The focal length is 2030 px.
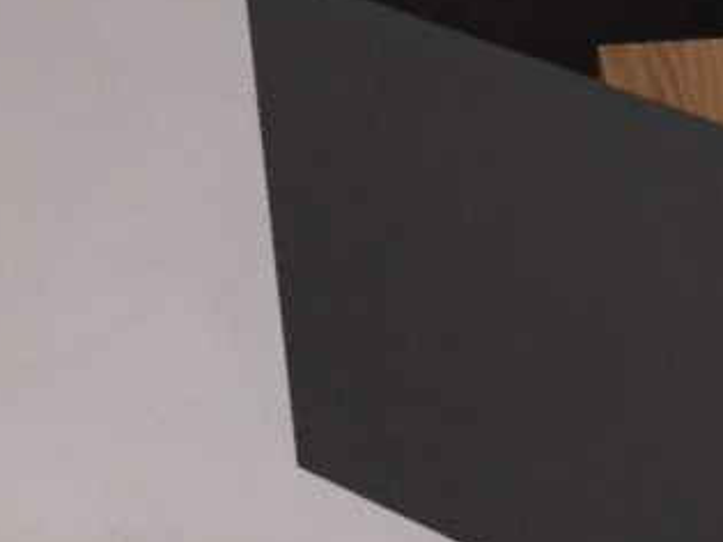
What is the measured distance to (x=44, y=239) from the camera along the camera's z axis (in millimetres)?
676

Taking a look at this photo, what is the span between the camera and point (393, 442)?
1.829 ft

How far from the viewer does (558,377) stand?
19.68 inches

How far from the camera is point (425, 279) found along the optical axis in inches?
19.98

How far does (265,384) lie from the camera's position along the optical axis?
619 millimetres

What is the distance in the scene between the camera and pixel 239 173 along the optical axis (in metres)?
0.70
